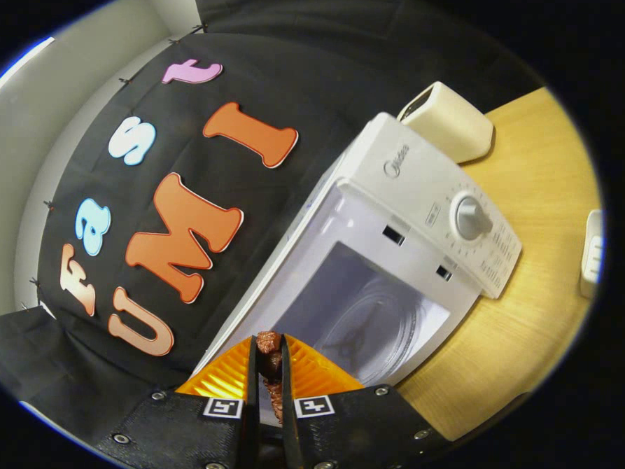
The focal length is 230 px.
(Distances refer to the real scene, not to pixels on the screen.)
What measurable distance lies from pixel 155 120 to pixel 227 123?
0.30 meters

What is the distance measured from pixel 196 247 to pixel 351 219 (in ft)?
1.91

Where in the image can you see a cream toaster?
(446, 123)

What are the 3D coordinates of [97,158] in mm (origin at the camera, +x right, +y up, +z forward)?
(-848, 374, 540)

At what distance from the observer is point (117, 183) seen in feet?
1.85

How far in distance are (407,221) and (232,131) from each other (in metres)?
0.68

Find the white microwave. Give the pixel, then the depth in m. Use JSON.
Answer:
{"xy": [411, 190], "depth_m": 0.154}

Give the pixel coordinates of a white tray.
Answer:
(591, 253)

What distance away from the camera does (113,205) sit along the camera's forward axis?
0.56 metres

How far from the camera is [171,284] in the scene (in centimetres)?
59.7

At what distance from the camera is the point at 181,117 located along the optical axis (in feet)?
1.97

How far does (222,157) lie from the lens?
2.056ft

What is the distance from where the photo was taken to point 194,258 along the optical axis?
1.999 ft

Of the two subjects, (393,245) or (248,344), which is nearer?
(248,344)

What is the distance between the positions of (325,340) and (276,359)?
0.36 meters

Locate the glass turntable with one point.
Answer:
[375,334]

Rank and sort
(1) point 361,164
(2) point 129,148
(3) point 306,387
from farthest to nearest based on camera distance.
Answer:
(2) point 129,148, (1) point 361,164, (3) point 306,387

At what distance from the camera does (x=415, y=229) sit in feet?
0.53

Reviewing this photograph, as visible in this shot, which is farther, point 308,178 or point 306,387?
point 308,178

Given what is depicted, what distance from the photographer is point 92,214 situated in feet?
1.81

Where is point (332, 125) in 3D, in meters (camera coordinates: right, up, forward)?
(0.083, 0.410, 0.671)
